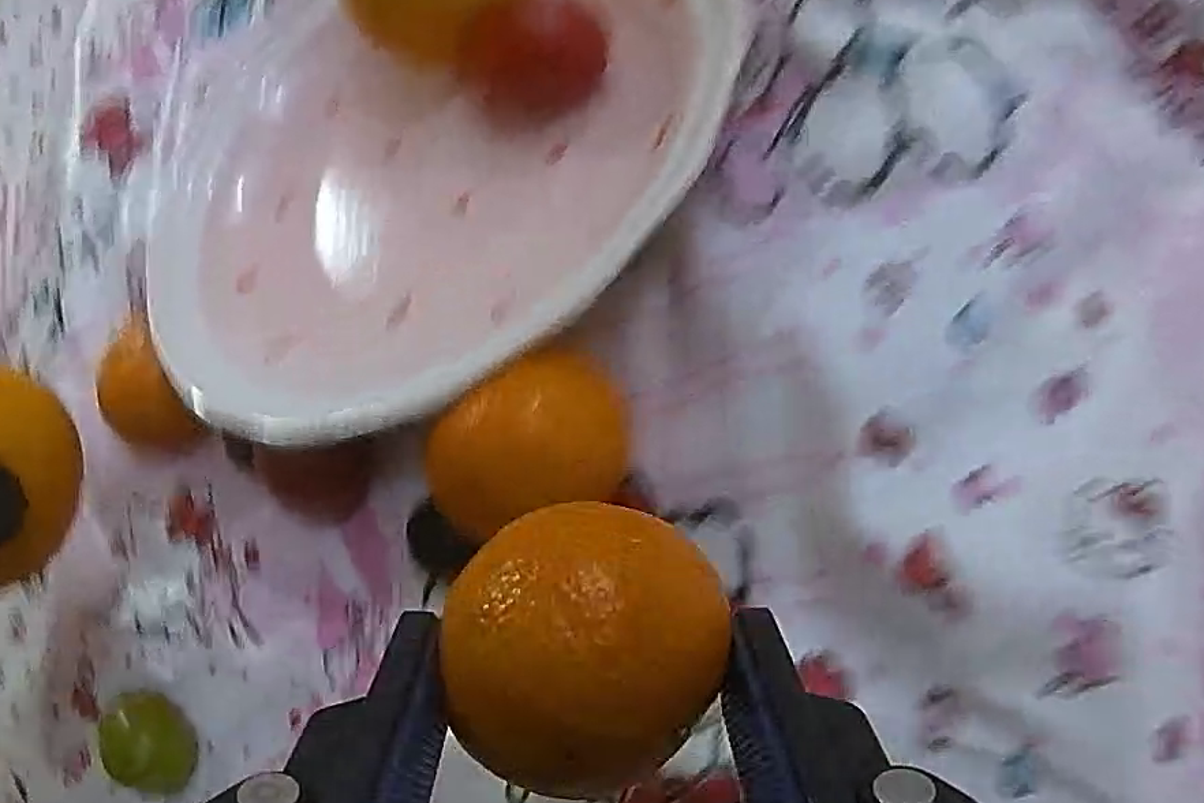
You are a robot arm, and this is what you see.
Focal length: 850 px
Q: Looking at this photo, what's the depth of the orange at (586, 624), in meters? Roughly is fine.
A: approx. 0.10 m
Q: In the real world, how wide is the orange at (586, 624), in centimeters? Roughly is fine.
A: approx. 4 cm
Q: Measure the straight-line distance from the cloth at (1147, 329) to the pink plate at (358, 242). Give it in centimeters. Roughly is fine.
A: approx. 21 cm
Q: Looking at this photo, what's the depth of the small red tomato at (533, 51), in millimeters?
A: approx. 209 mm
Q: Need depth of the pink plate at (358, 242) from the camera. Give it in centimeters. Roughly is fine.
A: approx. 24 cm
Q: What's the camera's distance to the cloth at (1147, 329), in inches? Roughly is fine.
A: approx. 5 in
